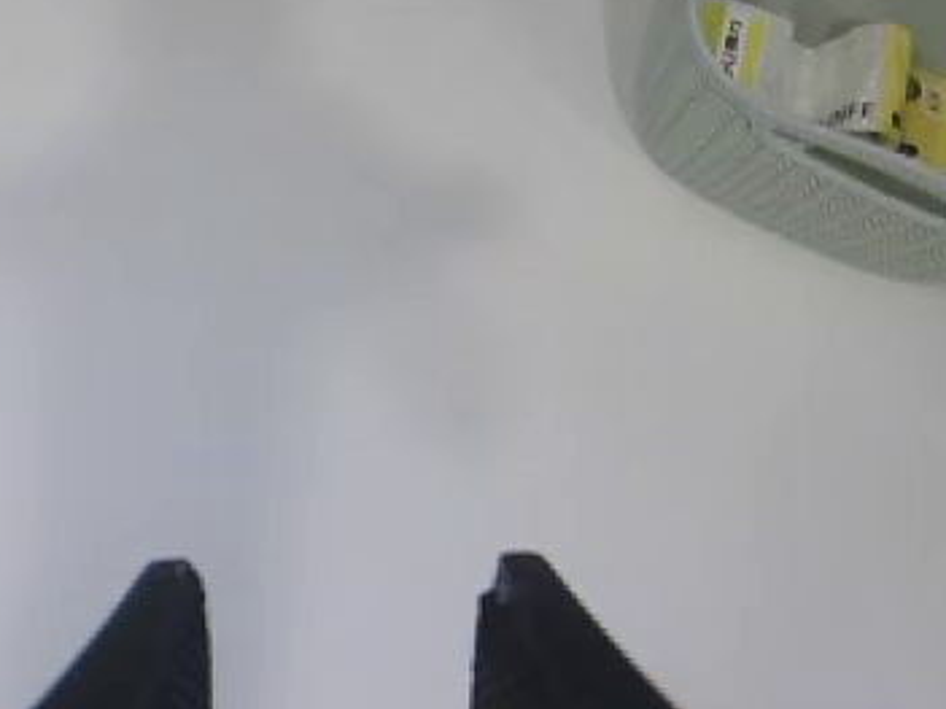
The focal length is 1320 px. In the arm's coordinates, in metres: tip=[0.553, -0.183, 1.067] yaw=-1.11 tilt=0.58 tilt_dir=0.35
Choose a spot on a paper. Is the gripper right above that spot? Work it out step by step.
Paper: at (844, 87)
Going straight down, the gripper lands at: (249, 541)
Gap right in the picture: about 0.194 m
Gap up in the picture: about 0.147 m
Picture right, in the arm's axes = (cos(yaw), sin(yaw)) = (cos(-1.11), sin(-1.11)) = (0.445, -0.896)
Picture up, in the arm's axes = (-sin(yaw), cos(yaw)) = (0.896, 0.445)
Move = gap right * picture right + gap up * picture up = 0.194 * (0.445, -0.896) + 0.147 * (0.896, 0.445) = (0.218, -0.108) m
Goal = tip + move = (0.553, -0.183) + (0.218, -0.108) = (0.771, -0.291) m
Length of the move = sqrt(0.218^2 + (-0.108)^2) = 0.243 m
Lined up (within 0.02 m)? 0.243 >= 0.02, so no
